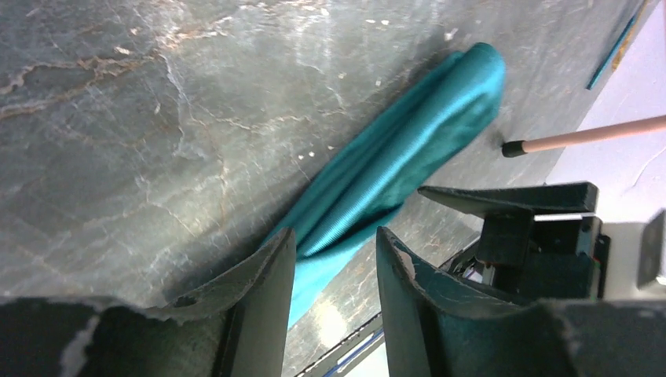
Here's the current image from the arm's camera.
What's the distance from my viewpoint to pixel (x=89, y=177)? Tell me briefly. The distance from the camera to pixel (x=89, y=177) is 11.8 centimeters.
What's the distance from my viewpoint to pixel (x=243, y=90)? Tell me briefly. The distance from the camera to pixel (x=243, y=90) is 13.9 centimeters.
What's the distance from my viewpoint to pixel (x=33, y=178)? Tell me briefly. The distance from the camera to pixel (x=33, y=178) is 10.7 centimeters.
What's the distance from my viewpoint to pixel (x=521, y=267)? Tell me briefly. The distance from the camera to pixel (x=521, y=267) is 25.9 centimeters.
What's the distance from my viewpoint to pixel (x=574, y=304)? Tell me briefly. The distance from the camera to pixel (x=574, y=304) is 3.3 centimeters.
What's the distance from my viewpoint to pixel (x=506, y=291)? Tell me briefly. The distance from the camera to pixel (x=506, y=291) is 27.1 centimeters.
